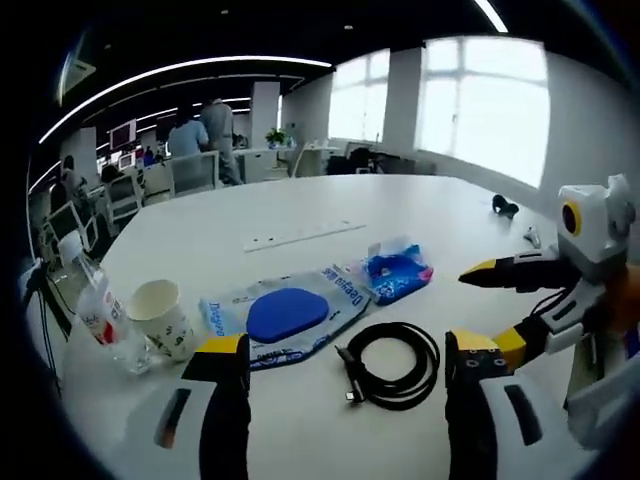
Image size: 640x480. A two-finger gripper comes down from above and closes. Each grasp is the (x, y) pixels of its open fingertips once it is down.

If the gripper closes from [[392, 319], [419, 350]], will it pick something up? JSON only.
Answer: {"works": false, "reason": "slips"}

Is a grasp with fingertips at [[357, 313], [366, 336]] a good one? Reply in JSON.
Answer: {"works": false, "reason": "finger_hits_object"}

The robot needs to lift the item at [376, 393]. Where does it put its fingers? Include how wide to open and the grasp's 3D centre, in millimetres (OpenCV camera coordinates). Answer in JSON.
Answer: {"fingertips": [[334, 372], [371, 362]], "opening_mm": 42, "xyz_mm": [14, 128, 200]}

